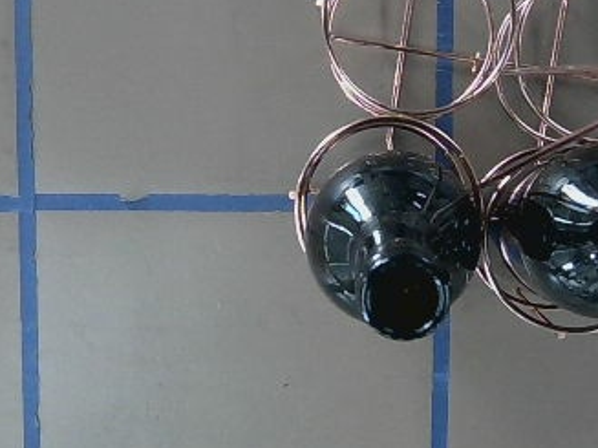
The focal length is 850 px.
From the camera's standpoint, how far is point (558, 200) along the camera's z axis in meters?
0.323

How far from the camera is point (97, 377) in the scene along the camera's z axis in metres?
0.516

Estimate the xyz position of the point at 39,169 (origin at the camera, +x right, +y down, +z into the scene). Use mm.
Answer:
(-150, -32, 507)

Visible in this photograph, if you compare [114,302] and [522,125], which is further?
[114,302]

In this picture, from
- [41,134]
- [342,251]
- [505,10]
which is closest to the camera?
[342,251]

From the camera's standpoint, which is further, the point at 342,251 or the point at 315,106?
the point at 315,106

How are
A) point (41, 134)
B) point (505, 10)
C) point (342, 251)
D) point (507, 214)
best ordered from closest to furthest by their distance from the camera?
point (342, 251)
point (507, 214)
point (505, 10)
point (41, 134)

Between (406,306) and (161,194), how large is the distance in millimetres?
285

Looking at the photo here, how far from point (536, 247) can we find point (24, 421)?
0.339 metres

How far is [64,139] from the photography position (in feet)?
1.654

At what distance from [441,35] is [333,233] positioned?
0.203 m

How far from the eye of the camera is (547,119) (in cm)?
47.4

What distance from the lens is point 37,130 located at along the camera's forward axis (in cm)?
50.5

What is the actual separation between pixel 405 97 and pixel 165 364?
21.2 cm

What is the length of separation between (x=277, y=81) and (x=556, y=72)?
16.1 cm

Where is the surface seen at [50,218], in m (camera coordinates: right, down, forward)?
(-0.145, -0.003, 0.509)

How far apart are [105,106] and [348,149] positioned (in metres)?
0.143

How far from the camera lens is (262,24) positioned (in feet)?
1.603

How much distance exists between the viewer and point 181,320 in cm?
50.9

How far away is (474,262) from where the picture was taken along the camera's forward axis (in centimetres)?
33.5

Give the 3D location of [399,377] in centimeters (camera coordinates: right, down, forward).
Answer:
(6.0, 9.2, 50.1)

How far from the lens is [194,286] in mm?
506
